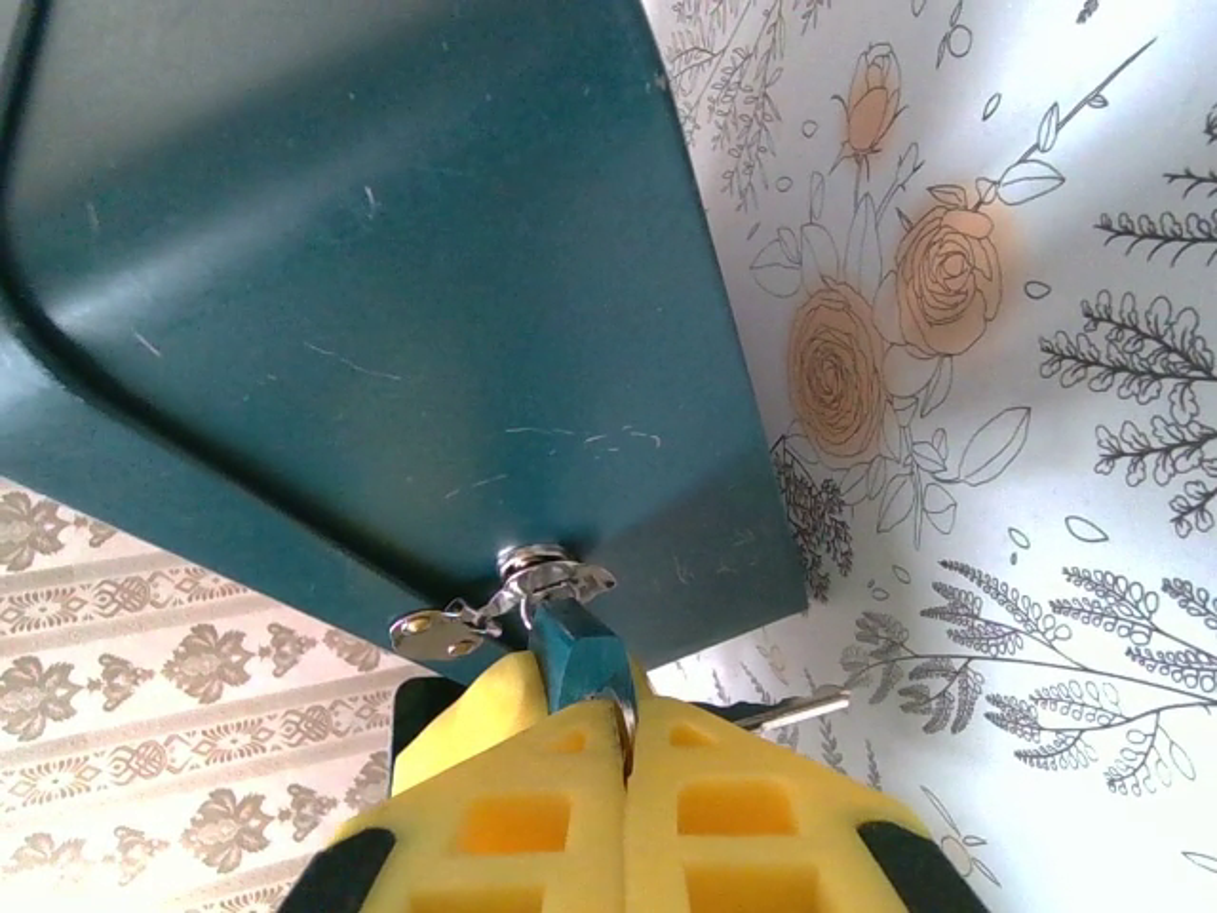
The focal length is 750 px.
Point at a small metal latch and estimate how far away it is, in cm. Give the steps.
Location: (535, 571)
Endpoints: (392, 642), (579, 561)
Size in the image = √((579 − 392)² + (642 − 561)²) = 204 px
True size ≈ 3.4 cm
Distance from the camera = focal length × true size / size in the image = 750 × 3.4 / 204 = 12.5 cm
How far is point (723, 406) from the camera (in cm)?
10.1
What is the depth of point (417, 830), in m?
0.063
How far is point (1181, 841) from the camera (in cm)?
10.3
